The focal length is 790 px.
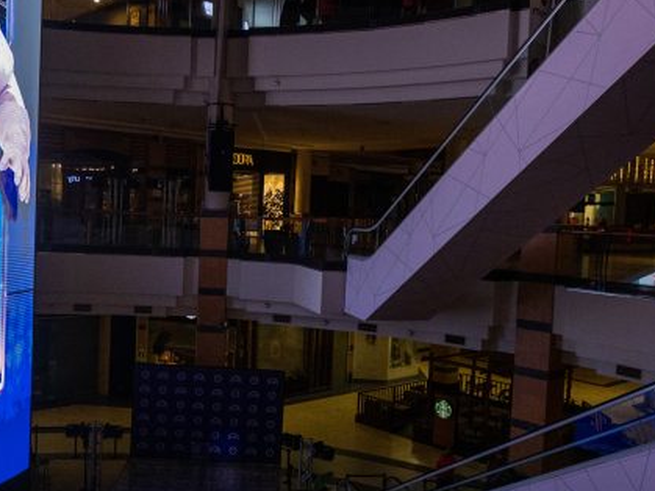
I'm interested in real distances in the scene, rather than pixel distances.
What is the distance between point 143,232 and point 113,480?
474 centimetres

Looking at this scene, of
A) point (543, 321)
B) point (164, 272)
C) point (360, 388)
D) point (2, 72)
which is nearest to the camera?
point (2, 72)

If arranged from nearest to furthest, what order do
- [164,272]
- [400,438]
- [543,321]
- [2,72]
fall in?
[2,72] < [543,321] < [164,272] < [400,438]

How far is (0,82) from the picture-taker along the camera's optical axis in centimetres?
1027

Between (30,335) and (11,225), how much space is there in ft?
5.82

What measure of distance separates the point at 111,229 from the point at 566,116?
381 inches

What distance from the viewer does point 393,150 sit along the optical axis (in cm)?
2418

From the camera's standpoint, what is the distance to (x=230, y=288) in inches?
607

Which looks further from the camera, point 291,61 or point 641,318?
point 291,61

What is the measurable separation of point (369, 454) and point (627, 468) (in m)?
10.2

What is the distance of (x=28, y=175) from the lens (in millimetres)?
11134

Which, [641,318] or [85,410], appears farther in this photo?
[85,410]

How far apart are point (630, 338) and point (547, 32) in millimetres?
4955

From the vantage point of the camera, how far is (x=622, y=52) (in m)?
7.33

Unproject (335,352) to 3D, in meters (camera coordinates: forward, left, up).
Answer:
(22.88, -0.12, -3.09)

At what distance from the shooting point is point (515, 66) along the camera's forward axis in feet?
29.9

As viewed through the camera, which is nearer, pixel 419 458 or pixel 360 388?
pixel 419 458

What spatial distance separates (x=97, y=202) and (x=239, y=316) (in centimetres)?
368

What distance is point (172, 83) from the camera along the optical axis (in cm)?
1472

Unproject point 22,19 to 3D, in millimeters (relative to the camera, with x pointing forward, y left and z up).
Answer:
(11008, 4459, 3293)

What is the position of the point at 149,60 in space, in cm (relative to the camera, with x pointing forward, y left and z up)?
(1459, 341, 350)

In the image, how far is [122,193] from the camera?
1751cm

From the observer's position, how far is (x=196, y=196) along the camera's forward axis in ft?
67.6
